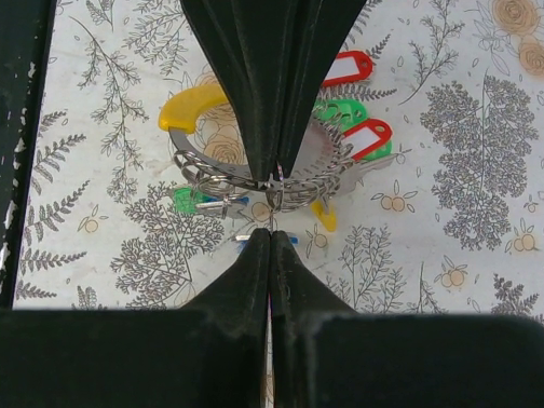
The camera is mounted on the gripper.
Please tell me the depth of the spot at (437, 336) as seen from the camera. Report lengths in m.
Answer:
Approx. 0.034 m
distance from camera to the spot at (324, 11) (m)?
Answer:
Approx. 0.114 m
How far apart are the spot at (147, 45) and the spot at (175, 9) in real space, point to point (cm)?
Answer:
Approx. 3.3 cm
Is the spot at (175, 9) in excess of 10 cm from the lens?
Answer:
Yes
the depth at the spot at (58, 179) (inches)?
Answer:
Approx. 9.9 in
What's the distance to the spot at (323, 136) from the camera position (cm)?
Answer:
Approx. 19.3 cm
